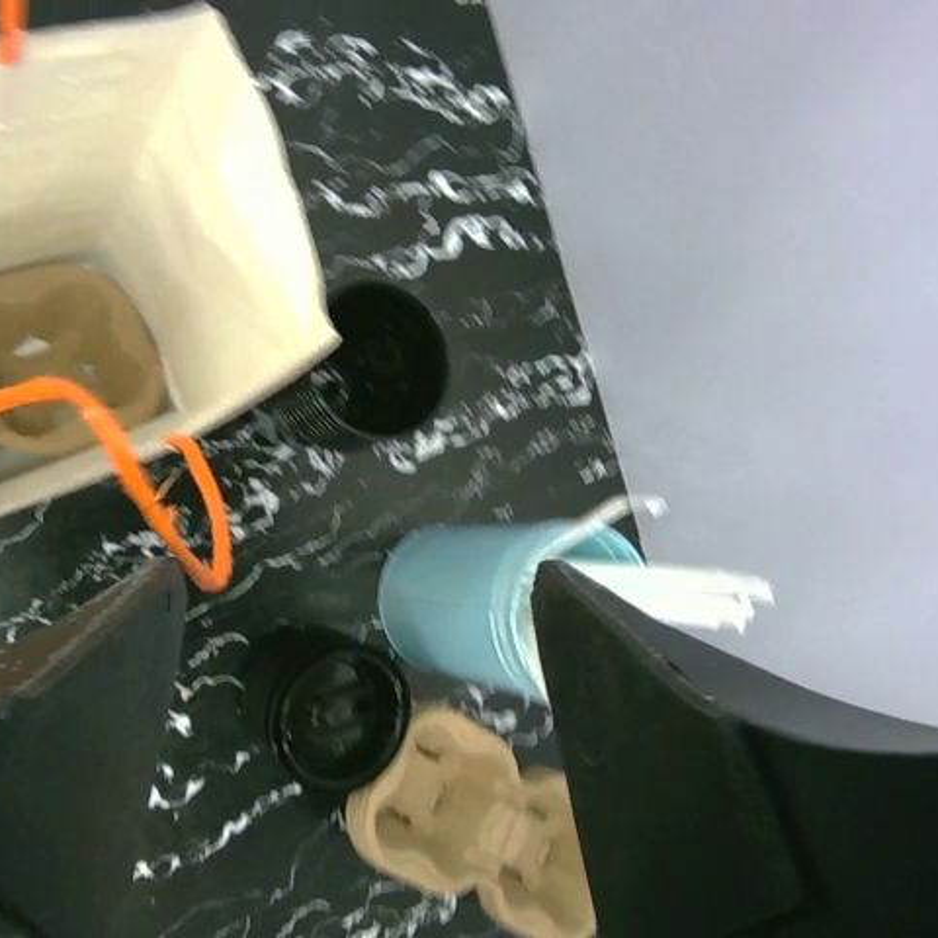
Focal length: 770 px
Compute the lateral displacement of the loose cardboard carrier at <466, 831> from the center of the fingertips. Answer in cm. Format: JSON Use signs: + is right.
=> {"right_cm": 6.9}
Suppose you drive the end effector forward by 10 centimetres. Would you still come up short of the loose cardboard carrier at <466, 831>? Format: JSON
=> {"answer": false}
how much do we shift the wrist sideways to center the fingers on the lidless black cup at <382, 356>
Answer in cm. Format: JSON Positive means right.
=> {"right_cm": 1.3}
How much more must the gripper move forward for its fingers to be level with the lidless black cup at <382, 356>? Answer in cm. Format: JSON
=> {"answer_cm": 27.7}
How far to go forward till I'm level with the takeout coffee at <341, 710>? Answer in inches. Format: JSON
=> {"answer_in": 4.3}
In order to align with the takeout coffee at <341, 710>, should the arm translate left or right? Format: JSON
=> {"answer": "left"}
